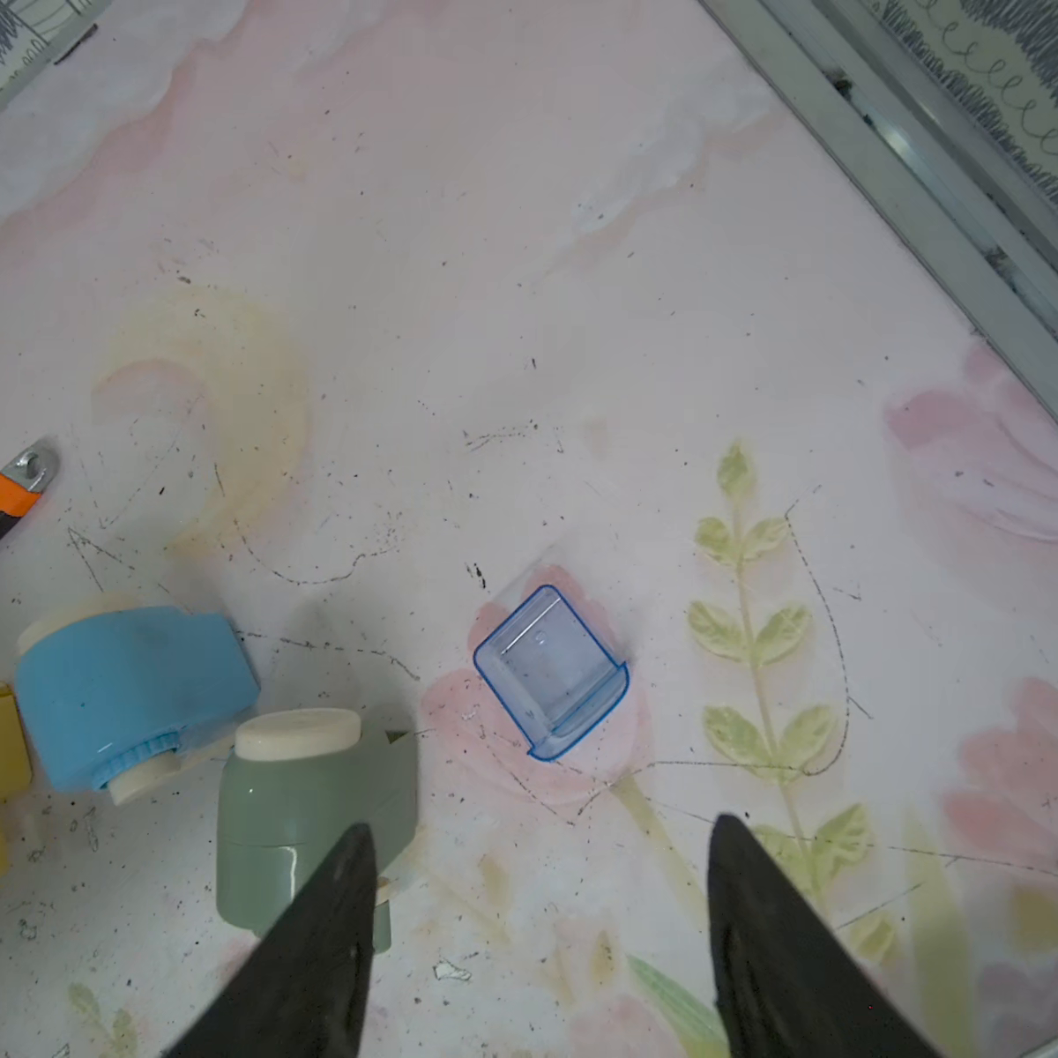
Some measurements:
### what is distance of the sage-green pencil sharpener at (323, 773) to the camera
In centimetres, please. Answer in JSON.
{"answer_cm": 22.7}

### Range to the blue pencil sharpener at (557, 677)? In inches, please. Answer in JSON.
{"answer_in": 11.3}

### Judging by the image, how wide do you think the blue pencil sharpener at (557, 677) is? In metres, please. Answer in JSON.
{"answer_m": 0.063}

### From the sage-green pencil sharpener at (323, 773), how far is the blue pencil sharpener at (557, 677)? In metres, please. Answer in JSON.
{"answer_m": 0.111}

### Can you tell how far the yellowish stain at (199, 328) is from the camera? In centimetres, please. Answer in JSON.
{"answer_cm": 34.8}

